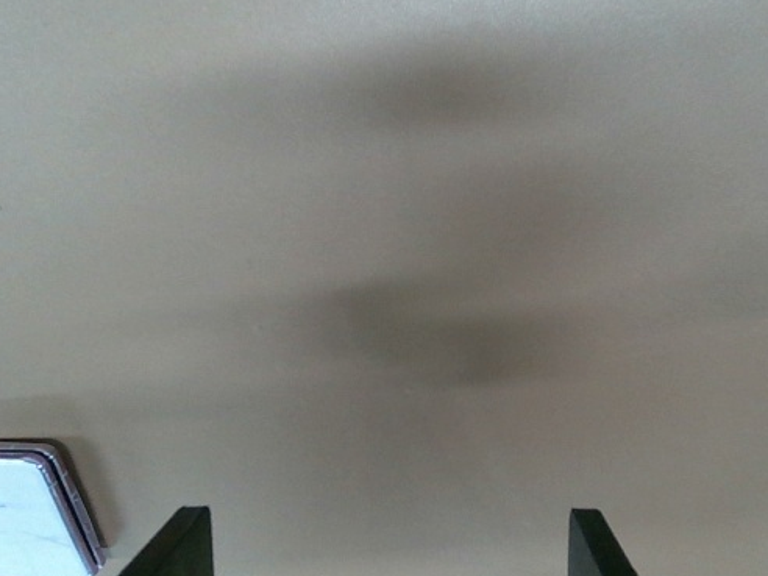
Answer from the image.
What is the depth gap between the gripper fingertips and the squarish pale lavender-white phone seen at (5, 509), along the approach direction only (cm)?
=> 13.8 cm
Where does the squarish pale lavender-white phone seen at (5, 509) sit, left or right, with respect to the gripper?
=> left
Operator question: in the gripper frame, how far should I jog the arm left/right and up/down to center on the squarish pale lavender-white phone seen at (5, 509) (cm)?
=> 20.7 cm to the left, 6.1 cm down
